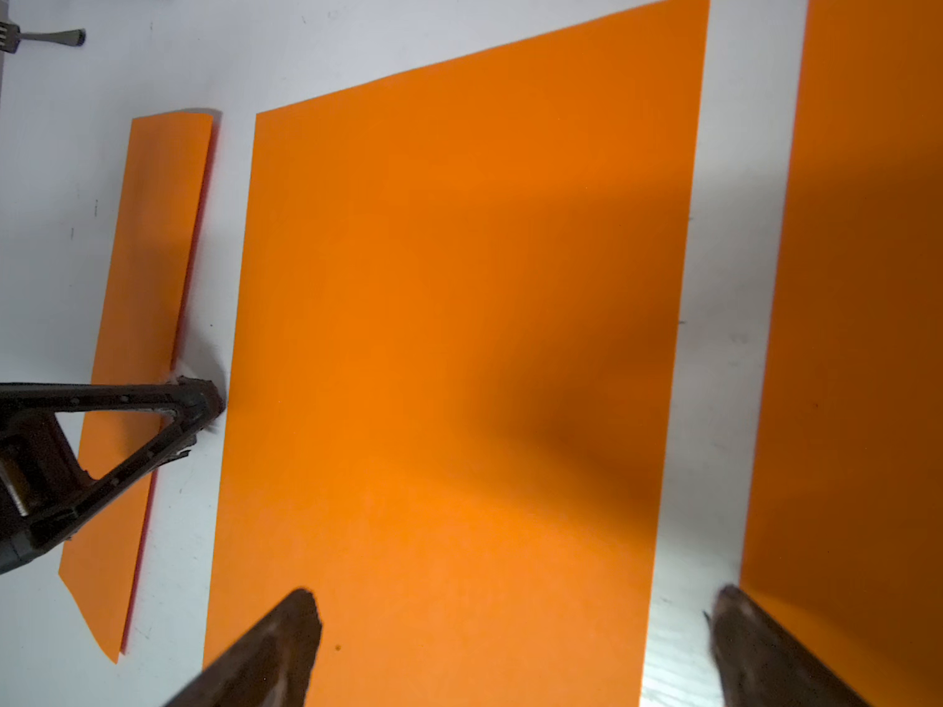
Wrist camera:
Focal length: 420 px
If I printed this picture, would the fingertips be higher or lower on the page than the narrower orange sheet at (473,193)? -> Lower.
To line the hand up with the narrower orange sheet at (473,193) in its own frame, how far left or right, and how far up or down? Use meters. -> Left by 0.015 m, then up by 0.073 m.
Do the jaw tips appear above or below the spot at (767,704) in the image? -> Above.
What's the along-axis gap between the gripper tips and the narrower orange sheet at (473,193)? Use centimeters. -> 9.8 cm.
